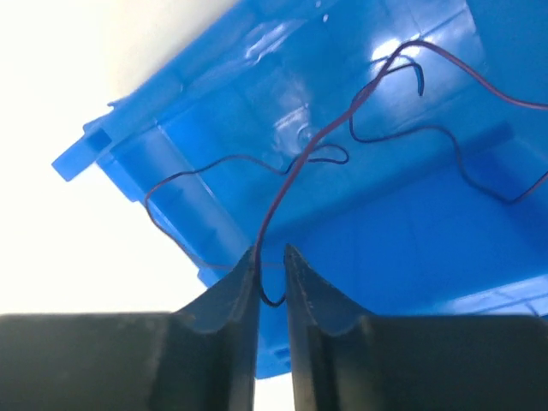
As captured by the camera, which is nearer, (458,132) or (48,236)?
(458,132)

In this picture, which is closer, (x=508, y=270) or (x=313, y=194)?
(x=508, y=270)

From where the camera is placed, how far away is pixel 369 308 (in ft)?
0.25

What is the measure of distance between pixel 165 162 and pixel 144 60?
0.232 feet

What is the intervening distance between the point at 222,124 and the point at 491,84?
170mm

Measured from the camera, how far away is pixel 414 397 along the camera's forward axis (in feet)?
0.10

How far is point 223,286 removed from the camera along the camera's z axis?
3.73 inches

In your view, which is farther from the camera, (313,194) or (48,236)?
(48,236)

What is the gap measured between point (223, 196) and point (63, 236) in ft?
0.63

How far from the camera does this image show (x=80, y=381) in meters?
0.03

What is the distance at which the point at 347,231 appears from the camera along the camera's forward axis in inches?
9.30

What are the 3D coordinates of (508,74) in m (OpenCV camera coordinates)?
(0.128, -0.074, 0.182)

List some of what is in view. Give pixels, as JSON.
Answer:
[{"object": "thin dark red cable", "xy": [300, 163]}]

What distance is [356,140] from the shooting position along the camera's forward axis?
22.6 centimetres

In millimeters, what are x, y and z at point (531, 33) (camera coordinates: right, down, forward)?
(125, -86, 162)

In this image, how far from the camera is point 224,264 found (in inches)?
10.03

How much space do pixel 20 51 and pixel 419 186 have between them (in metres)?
0.30

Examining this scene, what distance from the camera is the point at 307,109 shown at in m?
0.22
